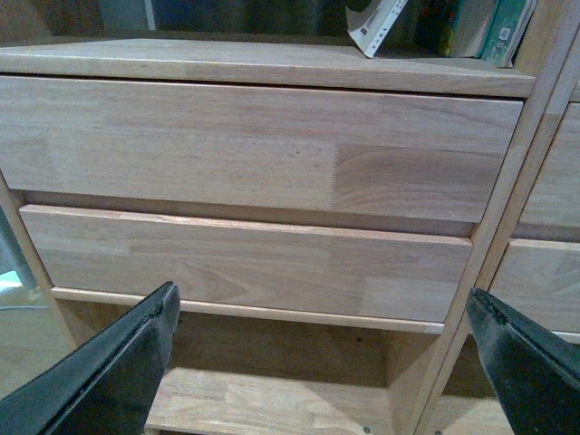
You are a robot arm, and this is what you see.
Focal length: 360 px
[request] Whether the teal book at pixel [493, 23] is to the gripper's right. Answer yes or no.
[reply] Yes
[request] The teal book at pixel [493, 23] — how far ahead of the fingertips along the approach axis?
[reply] 357mm or so.
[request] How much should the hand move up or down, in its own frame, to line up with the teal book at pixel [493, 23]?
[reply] It's 63mm up.
